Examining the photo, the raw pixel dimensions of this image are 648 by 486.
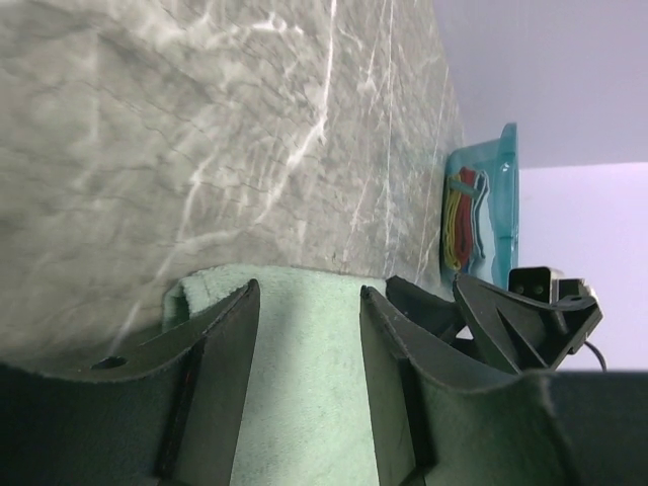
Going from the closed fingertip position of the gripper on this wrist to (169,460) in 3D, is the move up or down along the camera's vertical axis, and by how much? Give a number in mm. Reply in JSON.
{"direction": "down", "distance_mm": 21}

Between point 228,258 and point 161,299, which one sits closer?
point 161,299

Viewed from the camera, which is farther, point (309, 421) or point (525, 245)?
point (525, 245)

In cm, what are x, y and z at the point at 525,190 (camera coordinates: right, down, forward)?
(40.5, -10.9, 78.4)

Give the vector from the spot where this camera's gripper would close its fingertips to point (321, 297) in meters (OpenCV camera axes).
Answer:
(0.005, 0.009, 0.058)

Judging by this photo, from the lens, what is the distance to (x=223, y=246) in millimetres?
143

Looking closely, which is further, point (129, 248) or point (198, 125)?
point (198, 125)

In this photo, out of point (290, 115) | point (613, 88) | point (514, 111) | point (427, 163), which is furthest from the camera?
point (514, 111)

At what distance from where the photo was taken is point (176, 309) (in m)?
0.12

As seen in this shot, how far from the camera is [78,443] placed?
1.94 inches

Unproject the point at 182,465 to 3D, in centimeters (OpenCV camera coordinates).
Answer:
(-2.7, 4.3, 7.6)

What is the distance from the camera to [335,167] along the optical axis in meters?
0.23

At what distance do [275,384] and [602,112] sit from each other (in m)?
0.66

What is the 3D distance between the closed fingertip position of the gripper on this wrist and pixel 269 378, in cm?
4.5

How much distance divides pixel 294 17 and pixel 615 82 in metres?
0.54

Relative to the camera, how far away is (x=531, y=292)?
350 millimetres

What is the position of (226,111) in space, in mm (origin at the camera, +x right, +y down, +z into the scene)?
(-35, -48, 143)

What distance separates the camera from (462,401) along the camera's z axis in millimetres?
45

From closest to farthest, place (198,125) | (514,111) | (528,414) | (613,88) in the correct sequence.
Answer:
(528,414)
(198,125)
(613,88)
(514,111)

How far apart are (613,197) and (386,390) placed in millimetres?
820

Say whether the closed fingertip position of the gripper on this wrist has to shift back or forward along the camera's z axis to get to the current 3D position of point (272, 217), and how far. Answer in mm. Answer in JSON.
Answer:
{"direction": "forward", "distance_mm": 21}

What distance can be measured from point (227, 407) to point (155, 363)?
0.134ft

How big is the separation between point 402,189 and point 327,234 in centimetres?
14.8

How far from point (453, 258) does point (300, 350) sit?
343 mm

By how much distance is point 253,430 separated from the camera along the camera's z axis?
0.16 metres

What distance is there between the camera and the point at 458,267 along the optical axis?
482 mm

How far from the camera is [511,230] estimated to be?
1.413 ft
